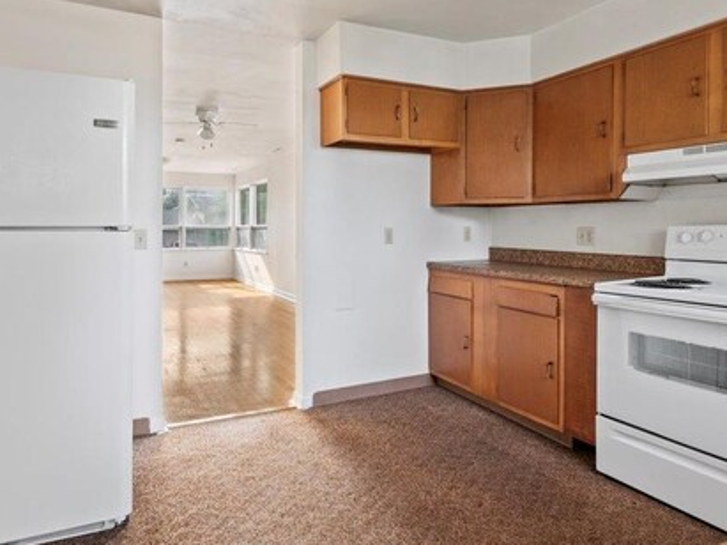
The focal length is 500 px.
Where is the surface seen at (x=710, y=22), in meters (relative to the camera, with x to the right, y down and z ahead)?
(1.56, -1.15, 2.45)

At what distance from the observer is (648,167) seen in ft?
8.69

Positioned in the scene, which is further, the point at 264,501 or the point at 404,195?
the point at 404,195

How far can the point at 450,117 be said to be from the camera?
3414mm

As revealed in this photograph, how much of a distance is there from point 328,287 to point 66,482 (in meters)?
1.90

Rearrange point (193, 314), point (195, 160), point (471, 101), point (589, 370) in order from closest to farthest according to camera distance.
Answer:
point (589, 370)
point (471, 101)
point (193, 314)
point (195, 160)

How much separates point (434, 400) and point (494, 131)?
1822 millimetres

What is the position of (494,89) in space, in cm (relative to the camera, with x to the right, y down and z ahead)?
(85, -123, 341)

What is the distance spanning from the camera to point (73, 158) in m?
1.70

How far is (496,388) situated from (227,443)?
1.62m

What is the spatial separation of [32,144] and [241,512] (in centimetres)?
166

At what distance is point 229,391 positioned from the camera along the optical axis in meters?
3.48

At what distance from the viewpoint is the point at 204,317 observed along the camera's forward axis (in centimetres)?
602

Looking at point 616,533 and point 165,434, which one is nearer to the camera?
point 616,533

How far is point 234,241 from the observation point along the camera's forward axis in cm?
1026

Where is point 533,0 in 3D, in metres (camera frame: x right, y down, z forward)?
(0.92, -1.51, 2.82)

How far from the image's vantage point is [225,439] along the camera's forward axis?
2761mm

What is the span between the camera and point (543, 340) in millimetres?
2908

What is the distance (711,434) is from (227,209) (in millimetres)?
9285

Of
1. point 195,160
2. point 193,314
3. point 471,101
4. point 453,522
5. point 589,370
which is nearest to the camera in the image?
point 453,522

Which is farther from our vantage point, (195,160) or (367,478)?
(195,160)

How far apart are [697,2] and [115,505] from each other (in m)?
3.35

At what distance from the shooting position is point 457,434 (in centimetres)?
298
